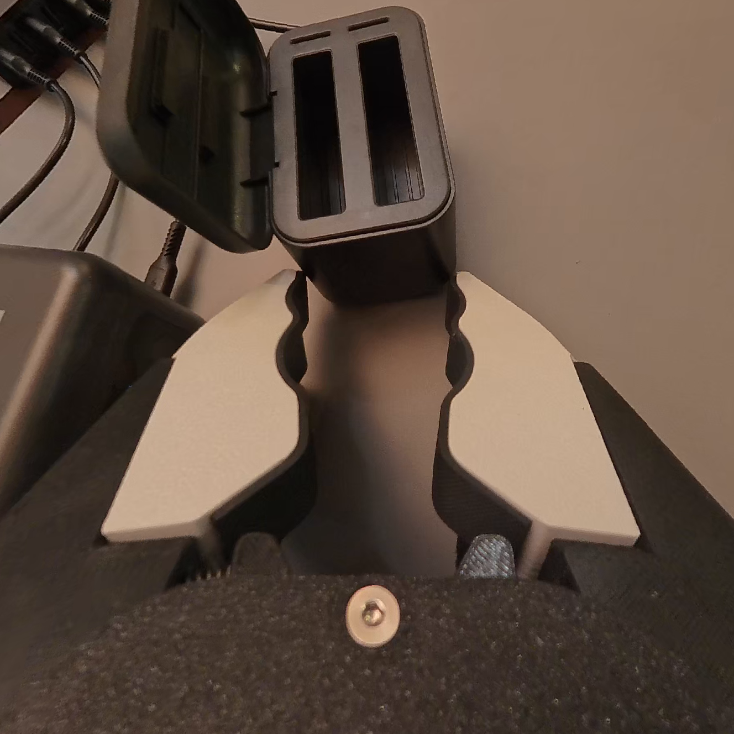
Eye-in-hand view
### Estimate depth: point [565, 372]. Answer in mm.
89 mm

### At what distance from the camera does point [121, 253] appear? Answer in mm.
178 mm

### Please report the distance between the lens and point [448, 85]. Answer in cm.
16.6 cm

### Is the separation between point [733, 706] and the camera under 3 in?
yes

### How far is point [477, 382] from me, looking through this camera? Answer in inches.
3.4 in

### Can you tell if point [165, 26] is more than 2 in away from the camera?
yes

